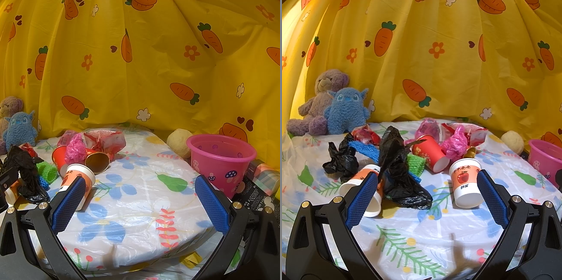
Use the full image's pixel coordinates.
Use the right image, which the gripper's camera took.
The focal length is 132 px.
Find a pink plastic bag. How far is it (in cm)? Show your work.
Pixel: (455, 143)
Edge pixels: (446, 155), (465, 136)
Apparent size = sqrt((465 - 446)^2 + (155 - 136)^2) = 27 px
Real size ≈ 5.9 cm
Depth = focal length * real size / apparent size = 132 * 5.9 / 27 = 28.8 cm
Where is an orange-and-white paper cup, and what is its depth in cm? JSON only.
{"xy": [373, 205], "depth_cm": 16.3}
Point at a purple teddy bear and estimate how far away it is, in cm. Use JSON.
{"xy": [319, 101], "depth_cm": 43.4}
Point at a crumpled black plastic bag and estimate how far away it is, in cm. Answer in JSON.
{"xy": [399, 172], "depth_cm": 20.9}
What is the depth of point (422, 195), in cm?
21.6
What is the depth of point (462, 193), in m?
0.20
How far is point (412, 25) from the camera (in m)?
0.42
